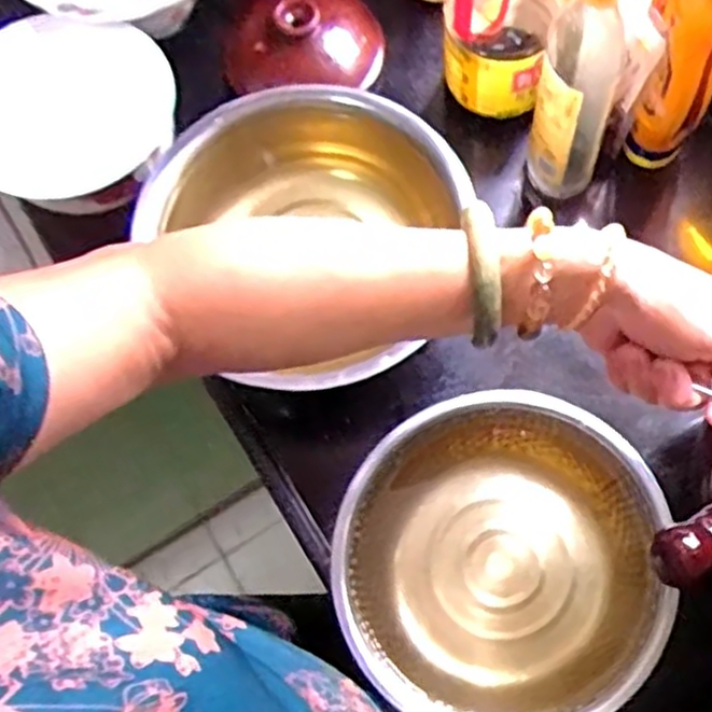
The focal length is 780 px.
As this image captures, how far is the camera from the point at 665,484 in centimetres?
62.7

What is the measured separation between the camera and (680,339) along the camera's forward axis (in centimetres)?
38.4

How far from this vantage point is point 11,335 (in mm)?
309

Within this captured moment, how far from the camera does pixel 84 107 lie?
0.80 m

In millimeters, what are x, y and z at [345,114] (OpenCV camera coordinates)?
(-6, -204, 684)

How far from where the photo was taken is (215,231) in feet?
1.30

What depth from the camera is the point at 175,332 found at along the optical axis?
393mm

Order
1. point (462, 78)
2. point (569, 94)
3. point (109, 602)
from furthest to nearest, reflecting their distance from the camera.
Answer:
point (462, 78) → point (569, 94) → point (109, 602)

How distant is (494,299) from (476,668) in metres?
0.32

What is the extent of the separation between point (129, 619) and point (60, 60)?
636 millimetres

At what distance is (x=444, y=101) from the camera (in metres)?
0.75

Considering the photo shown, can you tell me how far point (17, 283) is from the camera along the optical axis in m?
0.35

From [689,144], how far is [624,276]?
410 mm

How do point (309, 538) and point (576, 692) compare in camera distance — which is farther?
point (309, 538)

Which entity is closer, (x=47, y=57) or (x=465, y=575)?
(x=465, y=575)

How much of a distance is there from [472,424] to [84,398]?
0.32 m

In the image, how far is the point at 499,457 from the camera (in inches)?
24.40

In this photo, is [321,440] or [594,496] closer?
[594,496]

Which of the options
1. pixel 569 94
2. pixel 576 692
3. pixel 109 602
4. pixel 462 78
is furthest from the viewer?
pixel 462 78

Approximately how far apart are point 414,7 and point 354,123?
199 millimetres

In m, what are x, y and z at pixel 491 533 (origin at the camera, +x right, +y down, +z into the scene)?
(0.109, 0.141, 0.605)

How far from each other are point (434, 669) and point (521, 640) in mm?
72

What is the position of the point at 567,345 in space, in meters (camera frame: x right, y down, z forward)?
(0.191, -0.009, 0.684)
